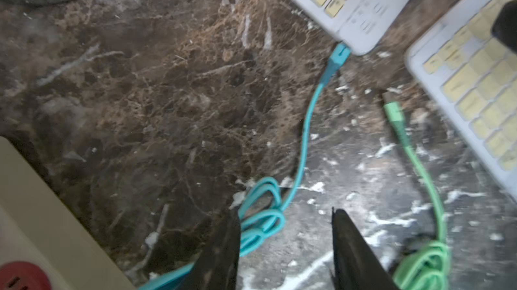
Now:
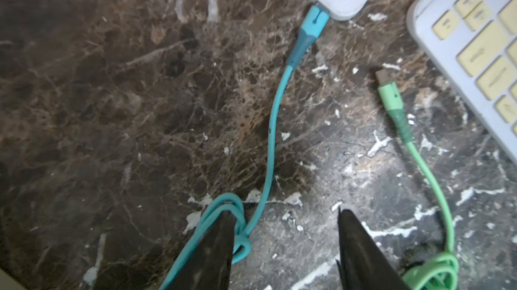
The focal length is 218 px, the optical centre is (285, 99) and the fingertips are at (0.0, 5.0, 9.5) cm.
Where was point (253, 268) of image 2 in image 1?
[281, 244]
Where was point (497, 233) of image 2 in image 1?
[478, 230]
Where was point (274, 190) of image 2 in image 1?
[303, 179]
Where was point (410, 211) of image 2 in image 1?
[408, 205]
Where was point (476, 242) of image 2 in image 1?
[461, 237]
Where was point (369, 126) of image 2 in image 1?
[377, 134]
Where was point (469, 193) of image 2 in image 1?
[454, 194]
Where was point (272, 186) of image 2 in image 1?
[302, 175]
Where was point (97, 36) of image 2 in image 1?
[184, 53]
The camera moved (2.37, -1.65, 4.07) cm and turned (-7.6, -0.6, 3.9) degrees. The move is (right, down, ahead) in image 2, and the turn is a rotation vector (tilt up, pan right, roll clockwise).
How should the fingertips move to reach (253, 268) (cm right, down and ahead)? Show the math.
Match in image 1: (281, 244)
Lens distortion: small
With the camera's turn undone = (281, 244) rotated by (7.6, 0.6, -3.9) degrees = (292, 205)
Shift in y = 205 − 268 = -63 px
Pixels from centre = 205 − 99 = 106 px
Depth = (focal length × move down − pixels from centre × move ahead) ÷ shift = (218 × (-1.65) − 106 × 4.07) ÷ (-63) = (-359.7 − 431.42) ÷ (-63) = -791.12 ÷ (-63) = 12.6 cm
Right of the camera ≈ -1.8 cm
Down from the camera ≈ 9.2 cm
Offset = (right, down, depth) − fingertips = (-1.8, 9.2, 12.6) − (0.0, 5.0, 9.5) = (-1.8, 4.2, 3.1) cm
Between the fingers? no
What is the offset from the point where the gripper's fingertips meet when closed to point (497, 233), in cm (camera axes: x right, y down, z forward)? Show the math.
Match in image 1: (478, 230)
Lens distortion: small
With the camera's turn undone = (478, 230) rotated by (7.6, 0.6, -3.9) degrees = (477, 182)
Shift in y = 182 − 233 = -51 px
Pixels from centre = 182 − 99 = 83 px
Depth = (focal length × move down − pixels from centre × move ahead) ÷ shift = (218 × (-1.65) − 83 × 4.07) ÷ (-51) = (-359.7 − 337.81) ÷ (-51) = -697.51 ÷ (-51) = 13.7 cm
Right of the camera ≈ 13.5 cm
Down from the camera ≈ 7.9 cm
Offset = (right, down, depth) − fingertips = (13.5, 7.9, 13.7) − (0.0, 5.0, 9.5) = (13.5, 2.9, 4.2) cm
Between the fingers? no
